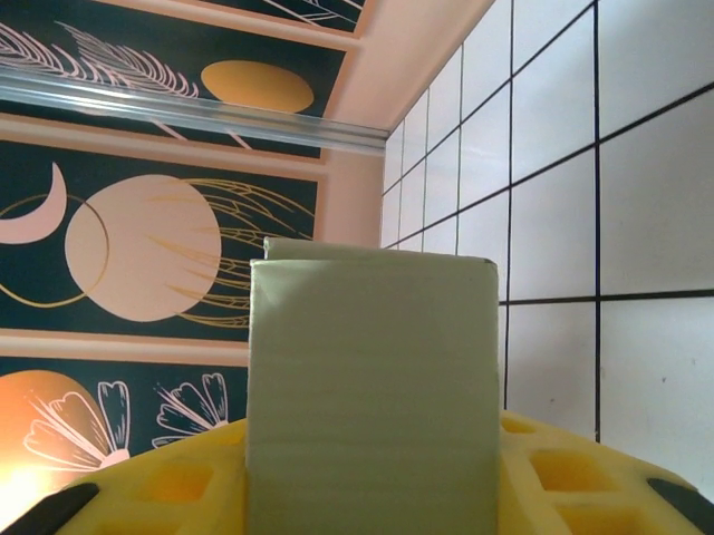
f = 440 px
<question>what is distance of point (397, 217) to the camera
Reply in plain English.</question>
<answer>The camera is 68.6 centimetres from point (397, 217).</answer>
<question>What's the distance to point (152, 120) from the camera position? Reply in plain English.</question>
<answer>About 77.7 centimetres.</answer>
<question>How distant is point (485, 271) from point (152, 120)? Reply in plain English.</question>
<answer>Around 84.8 centimetres, point to point.</answer>
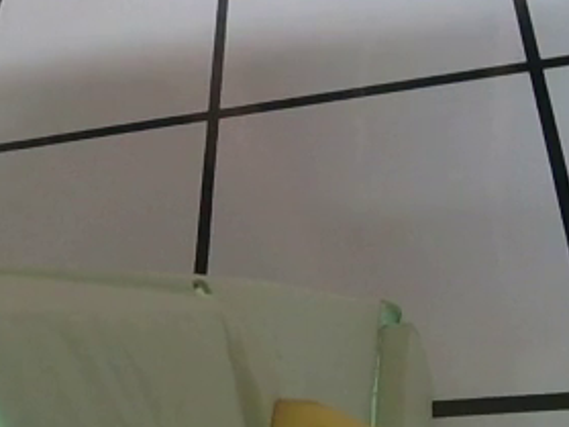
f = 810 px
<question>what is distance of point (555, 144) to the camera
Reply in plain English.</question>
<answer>The camera is 22.3 centimetres from point (555, 144).</answer>
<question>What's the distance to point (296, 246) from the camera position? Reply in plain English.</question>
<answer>About 22.6 centimetres.</answer>
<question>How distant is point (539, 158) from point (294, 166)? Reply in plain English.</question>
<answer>Around 6.9 centimetres, point to point.</answer>
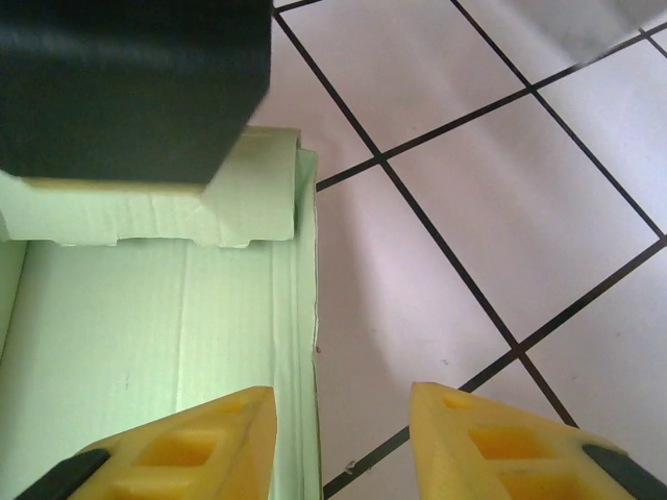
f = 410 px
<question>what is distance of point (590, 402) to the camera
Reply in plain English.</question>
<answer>The camera is 16.0 centimetres from point (590, 402).</answer>
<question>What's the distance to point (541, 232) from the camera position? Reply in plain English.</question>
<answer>About 18.5 centimetres.</answer>
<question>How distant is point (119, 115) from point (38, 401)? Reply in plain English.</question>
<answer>Around 11.6 centimetres, point to point.</answer>
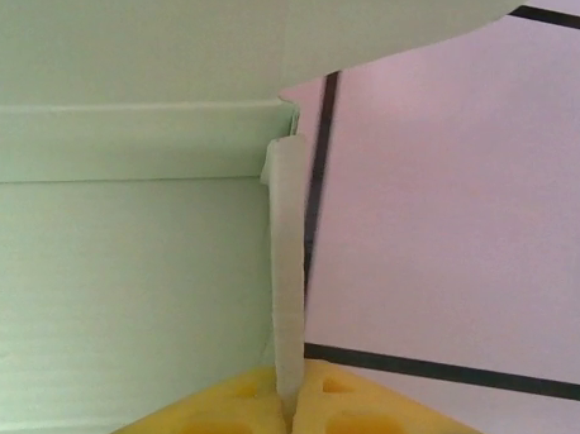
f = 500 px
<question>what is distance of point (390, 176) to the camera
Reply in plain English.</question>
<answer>The camera is 12.9 centimetres from point (390, 176).</answer>
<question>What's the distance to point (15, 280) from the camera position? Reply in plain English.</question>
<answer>About 11.6 centimetres.</answer>
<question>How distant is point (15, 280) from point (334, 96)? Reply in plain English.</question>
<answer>Around 9.1 centimetres, point to point.</answer>
